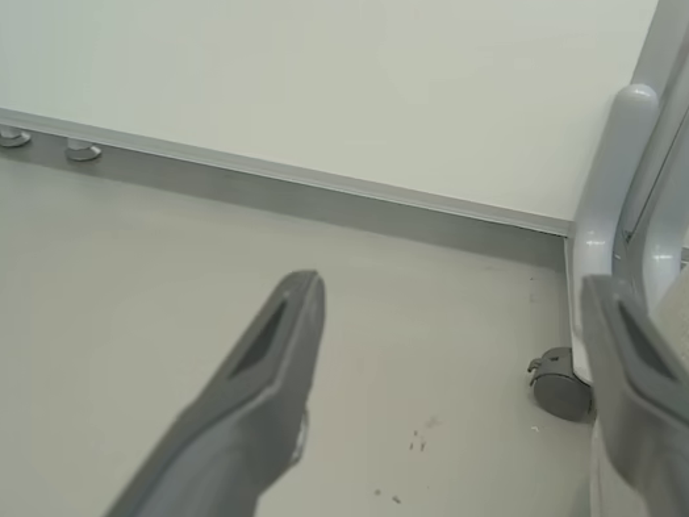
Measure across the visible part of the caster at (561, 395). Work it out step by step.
Real size ≈ 6.5 cm
Endpoints: (541, 355), (576, 423)
Size in pixels = √((576 - 541)² + (423 - 355)²) = 76 px
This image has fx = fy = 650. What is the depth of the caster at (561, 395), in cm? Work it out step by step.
Distance from the camera = focal length × real size / size in pixels = 650 × 6.5 / 76 = 55.6 cm
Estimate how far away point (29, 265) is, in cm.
61.5
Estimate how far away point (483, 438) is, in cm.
52.9
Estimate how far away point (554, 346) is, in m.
0.62
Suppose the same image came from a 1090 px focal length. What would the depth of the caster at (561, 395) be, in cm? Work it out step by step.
Distance from the camera = focal length × real size / size in pixels = 1090 × 6.5 / 76 = 93.2 cm
